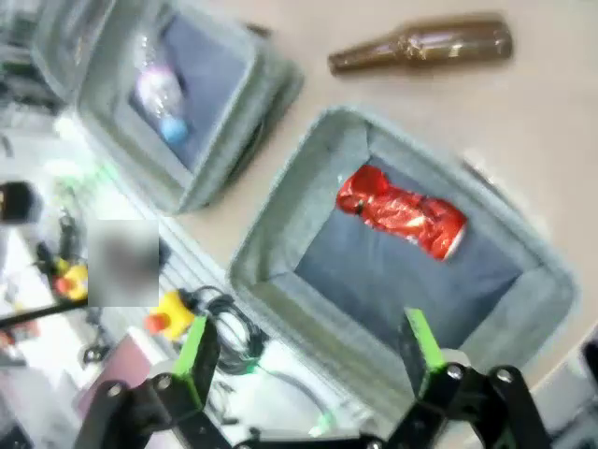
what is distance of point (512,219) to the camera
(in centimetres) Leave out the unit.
22.9
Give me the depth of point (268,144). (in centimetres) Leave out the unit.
39.6
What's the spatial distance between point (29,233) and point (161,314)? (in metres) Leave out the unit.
0.801
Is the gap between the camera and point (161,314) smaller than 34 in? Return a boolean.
true
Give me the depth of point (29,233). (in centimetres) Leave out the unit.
93.9
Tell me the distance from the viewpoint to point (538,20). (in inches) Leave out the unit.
10.1
